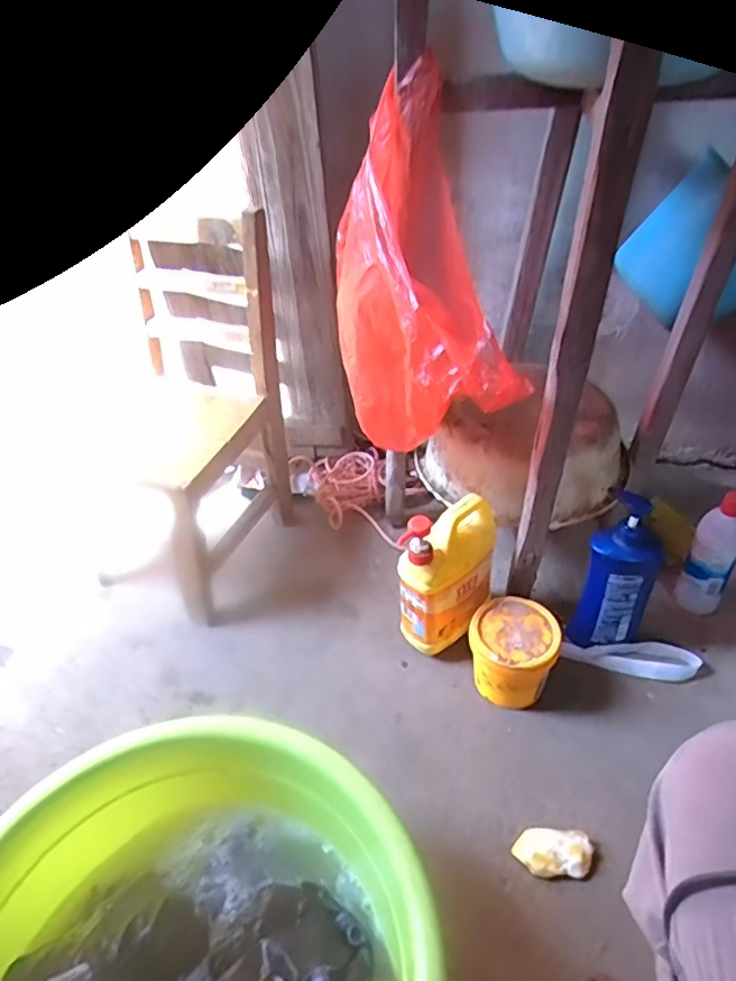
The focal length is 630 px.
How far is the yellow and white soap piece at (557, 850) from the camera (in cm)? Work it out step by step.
Edges: (510, 850), (594, 857)
True size ≈ 9.2 cm
Size in pixels = √((594 - 510)² + (857 - 850)²) = 84 px
Distance = focal length × true size / size in pixels = 630 × 9.2 / 84 = 69.0 cm
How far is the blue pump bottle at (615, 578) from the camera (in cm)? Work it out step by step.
Edges: (640, 495), (588, 648)
True size ≈ 21.1 cm
Size in pixels = √((640 - 588)² + (648 - 495)²) = 162 px
Distance = focal length × true size / size in pixels = 630 × 21.1 / 162 = 82.1 cm
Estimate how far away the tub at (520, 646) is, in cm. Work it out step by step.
Edges: (514, 596), (514, 710)
True size ≈ 15.1 cm
Size in pixels = 710 - 596 = 114 px
Distance = focal length × true size / size in pixels = 630 × 15.1 / 114 = 83.4 cm
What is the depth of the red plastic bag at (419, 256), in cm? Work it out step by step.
Edges: (391, 69), (490, 412)
True size ≈ 40.3 cm
Size in pixels = √((490 - 391)² + (412 - 69)²) = 357 px
Distance = focal length × true size / size in pixels = 630 × 40.3 / 357 = 71.1 cm
